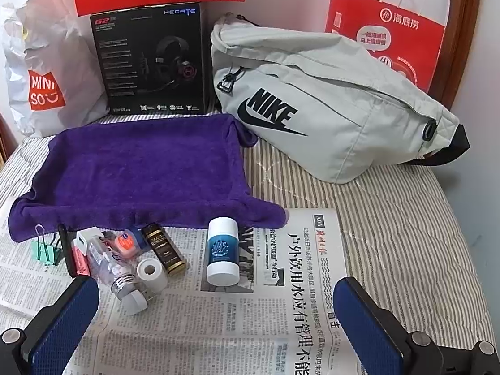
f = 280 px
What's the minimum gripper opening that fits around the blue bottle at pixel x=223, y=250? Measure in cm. 3.5
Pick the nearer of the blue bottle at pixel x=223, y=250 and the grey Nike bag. blue bottle
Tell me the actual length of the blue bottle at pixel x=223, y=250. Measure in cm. 8.2
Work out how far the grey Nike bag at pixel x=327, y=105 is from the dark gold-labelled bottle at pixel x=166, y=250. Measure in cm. 28.8
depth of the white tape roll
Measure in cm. 29.7
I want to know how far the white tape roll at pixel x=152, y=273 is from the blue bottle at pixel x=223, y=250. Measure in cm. 8.5
